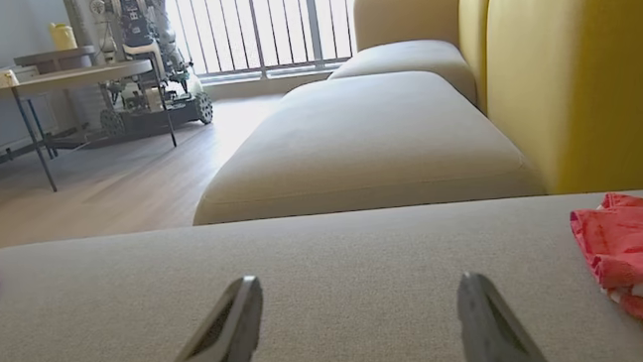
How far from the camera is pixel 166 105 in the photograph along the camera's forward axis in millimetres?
3035

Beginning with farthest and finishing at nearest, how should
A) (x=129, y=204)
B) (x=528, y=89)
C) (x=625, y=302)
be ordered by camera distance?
(x=129, y=204), (x=528, y=89), (x=625, y=302)

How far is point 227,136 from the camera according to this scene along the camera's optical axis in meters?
2.81

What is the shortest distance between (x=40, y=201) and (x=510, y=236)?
7.292 ft

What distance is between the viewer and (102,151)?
2905mm

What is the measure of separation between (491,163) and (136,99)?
9.352 ft

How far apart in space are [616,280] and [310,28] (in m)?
3.90

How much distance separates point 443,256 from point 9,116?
2.86m

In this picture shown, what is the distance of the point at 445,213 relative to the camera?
1.588ft

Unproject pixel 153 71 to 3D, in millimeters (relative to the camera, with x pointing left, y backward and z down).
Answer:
(970, -2986, -631)

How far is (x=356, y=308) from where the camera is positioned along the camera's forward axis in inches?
13.84

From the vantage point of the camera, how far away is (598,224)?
1.242 feet

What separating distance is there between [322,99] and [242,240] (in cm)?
88.9

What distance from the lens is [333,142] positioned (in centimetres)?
93.6

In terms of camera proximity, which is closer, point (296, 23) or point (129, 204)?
point (129, 204)

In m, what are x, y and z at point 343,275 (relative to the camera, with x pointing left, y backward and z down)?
(-0.020, -0.399, 0.077)

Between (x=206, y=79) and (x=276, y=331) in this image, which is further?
(x=206, y=79)

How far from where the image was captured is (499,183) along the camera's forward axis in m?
0.75

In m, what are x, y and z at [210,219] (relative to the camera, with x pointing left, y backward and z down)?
(0.178, -0.823, 0.065)

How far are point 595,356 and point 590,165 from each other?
465 millimetres

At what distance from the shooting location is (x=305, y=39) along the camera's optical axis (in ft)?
13.21

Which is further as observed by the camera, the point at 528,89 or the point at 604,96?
the point at 528,89

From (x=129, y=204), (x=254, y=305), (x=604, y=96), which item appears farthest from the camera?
(x=129, y=204)
